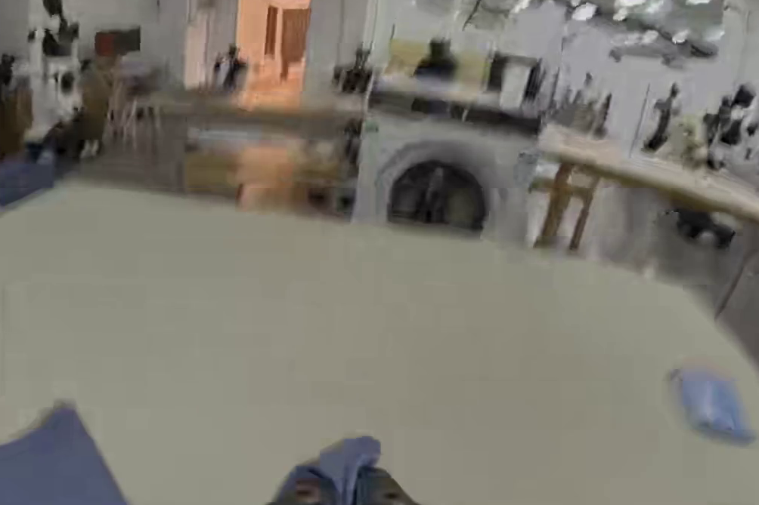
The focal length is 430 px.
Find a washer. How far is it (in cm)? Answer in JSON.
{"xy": [452, 173], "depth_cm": 139.0}
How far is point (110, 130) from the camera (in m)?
4.144
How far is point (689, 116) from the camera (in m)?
4.460
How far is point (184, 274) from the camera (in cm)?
69.6
